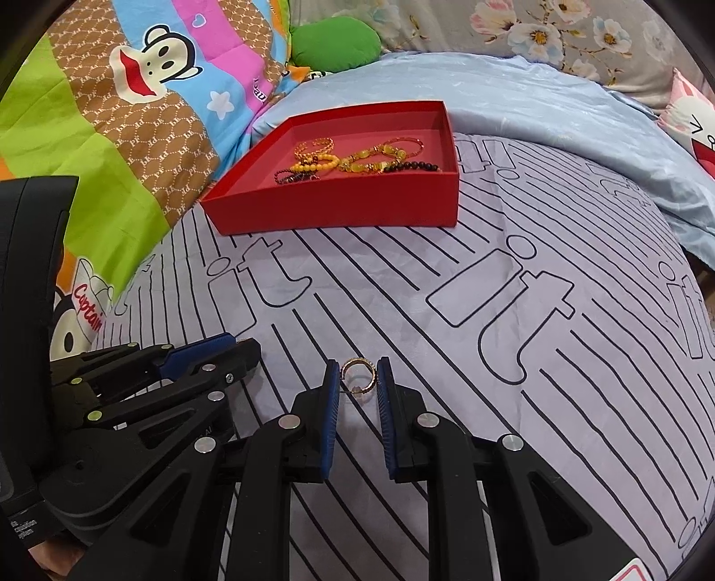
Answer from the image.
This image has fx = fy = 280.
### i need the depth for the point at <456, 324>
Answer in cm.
16.1

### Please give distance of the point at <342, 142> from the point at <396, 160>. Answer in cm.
12.4

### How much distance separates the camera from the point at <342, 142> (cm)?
35.5

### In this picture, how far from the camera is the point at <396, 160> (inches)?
11.0

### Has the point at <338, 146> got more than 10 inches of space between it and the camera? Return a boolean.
True

